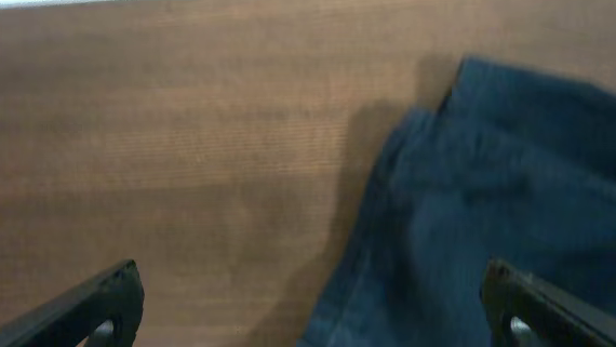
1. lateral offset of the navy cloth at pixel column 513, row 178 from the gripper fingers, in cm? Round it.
10 right
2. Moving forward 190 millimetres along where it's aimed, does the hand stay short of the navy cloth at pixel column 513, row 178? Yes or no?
No
